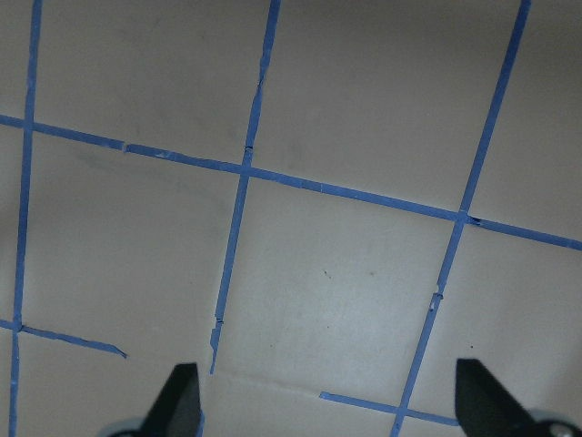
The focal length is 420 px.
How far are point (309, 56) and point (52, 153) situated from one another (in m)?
0.29

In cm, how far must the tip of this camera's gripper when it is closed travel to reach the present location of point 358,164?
31.6

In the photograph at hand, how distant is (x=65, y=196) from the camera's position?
0.47 metres

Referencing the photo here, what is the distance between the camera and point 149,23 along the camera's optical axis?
0.42 metres

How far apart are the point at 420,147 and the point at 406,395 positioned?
0.29 meters

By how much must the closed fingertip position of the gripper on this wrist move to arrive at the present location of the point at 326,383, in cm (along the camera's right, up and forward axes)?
(2.8, -14.0, 34.8)

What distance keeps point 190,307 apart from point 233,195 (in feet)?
0.47

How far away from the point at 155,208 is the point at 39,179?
5.19 inches

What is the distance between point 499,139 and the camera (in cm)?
43.7

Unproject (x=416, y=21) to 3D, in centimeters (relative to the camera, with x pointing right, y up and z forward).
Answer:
(12.1, 19.4, 41.5)

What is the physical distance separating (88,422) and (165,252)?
10.01 inches

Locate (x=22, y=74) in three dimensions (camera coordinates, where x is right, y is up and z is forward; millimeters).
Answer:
(-283, 151, 440)

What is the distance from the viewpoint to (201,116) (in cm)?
44.3

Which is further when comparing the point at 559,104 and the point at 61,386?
the point at 61,386

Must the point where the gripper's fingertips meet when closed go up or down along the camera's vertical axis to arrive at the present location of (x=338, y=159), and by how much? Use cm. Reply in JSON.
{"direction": "up", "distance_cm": 12.0}

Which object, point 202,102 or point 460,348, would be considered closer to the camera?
point 202,102

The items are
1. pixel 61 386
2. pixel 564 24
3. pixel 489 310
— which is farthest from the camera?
pixel 61 386

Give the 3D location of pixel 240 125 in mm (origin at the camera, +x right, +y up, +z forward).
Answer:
(-55, 98, 444)

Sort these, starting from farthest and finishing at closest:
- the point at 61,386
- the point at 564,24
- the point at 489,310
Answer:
the point at 61,386, the point at 489,310, the point at 564,24

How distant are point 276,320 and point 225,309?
0.201 ft

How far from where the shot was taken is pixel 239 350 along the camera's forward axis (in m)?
0.50

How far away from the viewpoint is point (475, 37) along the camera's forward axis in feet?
1.37

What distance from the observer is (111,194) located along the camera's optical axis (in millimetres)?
465

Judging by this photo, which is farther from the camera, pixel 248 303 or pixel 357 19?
pixel 248 303

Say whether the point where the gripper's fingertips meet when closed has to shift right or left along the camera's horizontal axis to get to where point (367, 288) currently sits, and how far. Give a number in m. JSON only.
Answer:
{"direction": "right", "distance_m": 0.073}

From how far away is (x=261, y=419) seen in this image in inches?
20.56

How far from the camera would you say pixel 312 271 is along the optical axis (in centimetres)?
47.7
